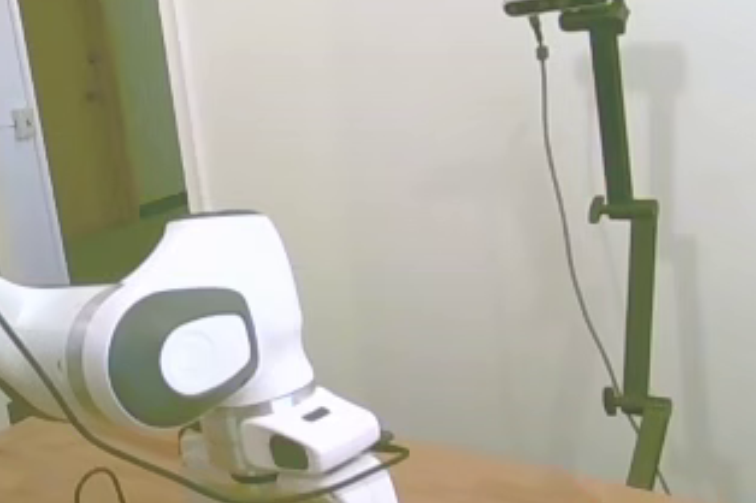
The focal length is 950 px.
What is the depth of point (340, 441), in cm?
61.7
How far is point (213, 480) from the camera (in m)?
0.725
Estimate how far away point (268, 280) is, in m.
0.640
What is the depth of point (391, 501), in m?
0.628
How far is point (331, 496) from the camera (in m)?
0.628
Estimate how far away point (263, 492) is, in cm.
68.4
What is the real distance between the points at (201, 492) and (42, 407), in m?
0.153
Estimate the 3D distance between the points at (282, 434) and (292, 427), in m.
0.008
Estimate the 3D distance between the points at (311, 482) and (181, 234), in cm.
18.4
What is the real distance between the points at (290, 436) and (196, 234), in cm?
14.6
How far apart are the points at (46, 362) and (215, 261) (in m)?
0.128
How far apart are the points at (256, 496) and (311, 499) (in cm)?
5.8
